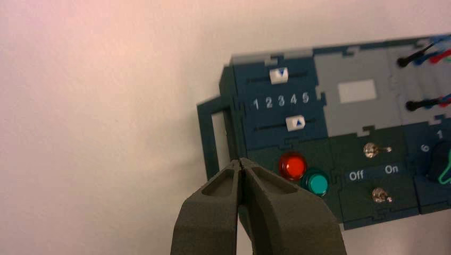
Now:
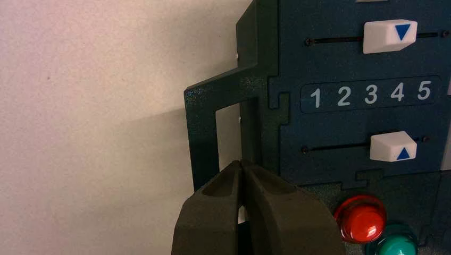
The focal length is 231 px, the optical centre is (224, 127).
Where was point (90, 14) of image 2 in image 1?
[148, 87]
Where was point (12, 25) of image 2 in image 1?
[112, 94]
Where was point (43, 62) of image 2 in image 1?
[124, 110]
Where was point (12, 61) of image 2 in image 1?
[109, 110]
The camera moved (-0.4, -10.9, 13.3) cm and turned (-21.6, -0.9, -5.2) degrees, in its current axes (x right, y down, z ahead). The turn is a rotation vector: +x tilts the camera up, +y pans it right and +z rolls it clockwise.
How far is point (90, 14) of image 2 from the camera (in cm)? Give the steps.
In image 1: (148, 87)
Lens distortion: small
Corrected for the turn = (148, 87) rotated by (21.6, 0.9, 5.2) degrees = (149, -22)
Shift in x = 149 - 90 = 59 px
Pixels from centre = 149 - 224 = -75 px
Depth = (focal length * move right - pixels from centre * move ahead) / shift = (231 * (-0.4) - (-75) * 13.3) / 59 = (-92.4 - (-997.5)) / 59 = 905.1 / 59 = 15.3 cm
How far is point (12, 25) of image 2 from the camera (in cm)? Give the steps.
In image 1: (112, 94)
Lens distortion: small
Corrected for the turn = (112, 94) rotated by (21.6, 0.9, 5.2) degrees = (108, -16)
Shift in x = 108 - 12 = 96 px
Pixels from centre = 108 - 224 = -116 px
Depth = (focal length * move right - pixels from centre * move ahead) / shift = (231 * (-0.4) - (-116) * 13.3) / 96 = (-92.4 - (-1542.8)) / 96 = 1450.4 / 96 = 15.1 cm
